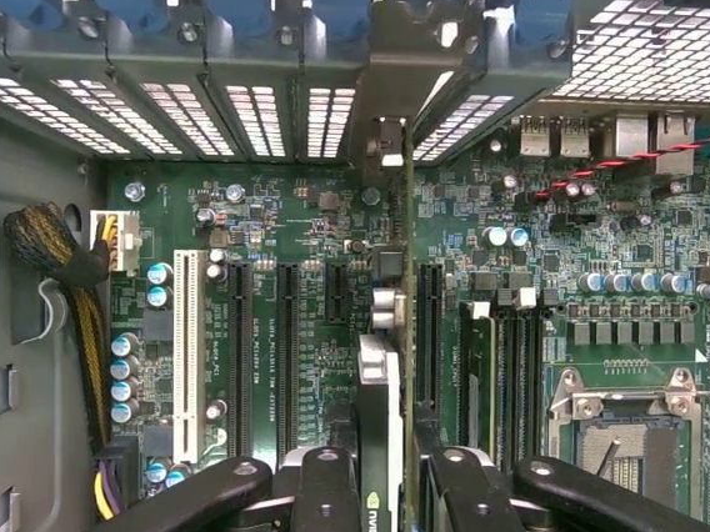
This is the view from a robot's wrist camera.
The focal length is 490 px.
Question: the camera and the point at (513,350) less than 10 cm apart?
Answer: no

Question: what is distance between the point at (470,282) and the point at (513,350)
Report lengths in cm. Leave out the unit.
Answer: 3.6

Question: I want to know how far the point at (308,312) is from the camera. Report lengths in cm. Leave out the unit.
Answer: 21.7

